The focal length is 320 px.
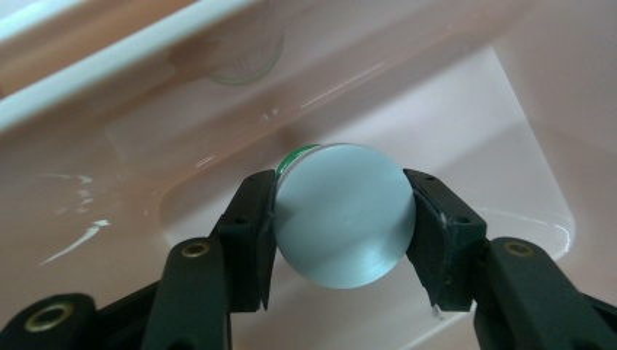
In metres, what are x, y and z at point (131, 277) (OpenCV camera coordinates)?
(-0.092, 0.053, 0.163)

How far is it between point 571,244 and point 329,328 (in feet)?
0.49

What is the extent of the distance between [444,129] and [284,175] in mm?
120

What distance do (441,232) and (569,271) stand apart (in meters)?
0.16

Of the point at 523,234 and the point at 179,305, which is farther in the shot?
the point at 523,234

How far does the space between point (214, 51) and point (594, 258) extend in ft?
0.76

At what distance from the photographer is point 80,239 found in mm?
160

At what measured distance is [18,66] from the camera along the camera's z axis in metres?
0.15

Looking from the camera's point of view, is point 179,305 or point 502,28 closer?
point 179,305

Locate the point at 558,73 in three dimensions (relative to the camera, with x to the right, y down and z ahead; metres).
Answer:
(0.123, -0.050, 0.155)

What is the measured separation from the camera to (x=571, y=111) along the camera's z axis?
15.7cm

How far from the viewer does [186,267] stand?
6.3 centimetres

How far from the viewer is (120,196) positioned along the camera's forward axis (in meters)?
0.16

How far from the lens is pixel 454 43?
0.17 meters

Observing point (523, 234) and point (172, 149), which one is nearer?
point (172, 149)

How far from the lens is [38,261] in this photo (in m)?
0.16

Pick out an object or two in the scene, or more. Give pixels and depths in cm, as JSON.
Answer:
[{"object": "small round jar", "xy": [342, 215], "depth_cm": 8.8}]

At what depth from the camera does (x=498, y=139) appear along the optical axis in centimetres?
17.7
